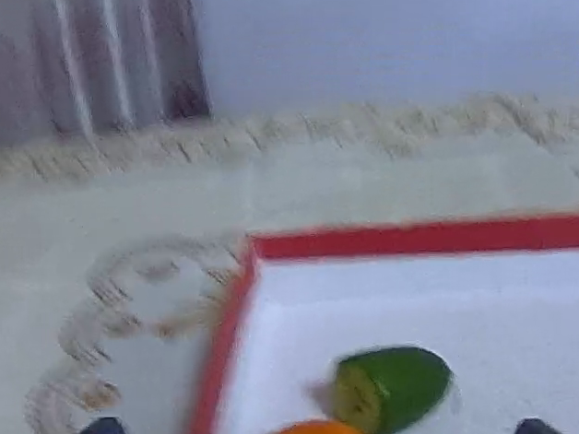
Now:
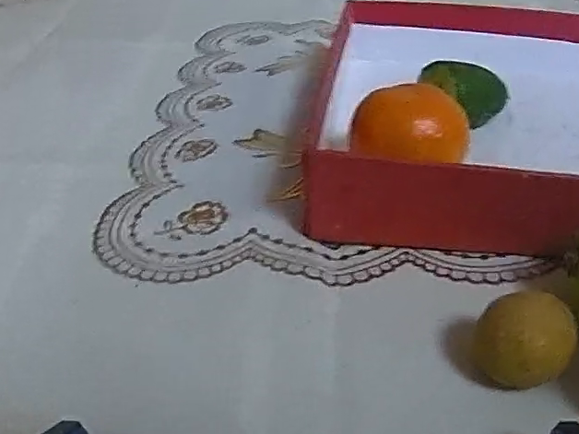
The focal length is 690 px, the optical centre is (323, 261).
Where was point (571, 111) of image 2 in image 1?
[534, 365]
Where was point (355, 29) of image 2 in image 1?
[263, 272]
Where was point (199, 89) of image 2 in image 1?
[85, 368]
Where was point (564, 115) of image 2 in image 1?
[526, 377]
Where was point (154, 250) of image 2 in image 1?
out of view
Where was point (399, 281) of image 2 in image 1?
out of view
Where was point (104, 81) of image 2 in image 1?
out of view
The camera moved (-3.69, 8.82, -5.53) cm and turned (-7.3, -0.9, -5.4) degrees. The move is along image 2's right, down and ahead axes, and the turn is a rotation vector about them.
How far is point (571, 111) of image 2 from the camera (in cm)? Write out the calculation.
In image 1: (534, 365)
Lens distortion: too large to triangulate
Estimated depth ≈ 31.4 cm
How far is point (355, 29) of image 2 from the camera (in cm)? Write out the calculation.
In image 1: (263, 272)
Lens distortion: too large to triangulate
Estimated depth ≈ 35.8 cm
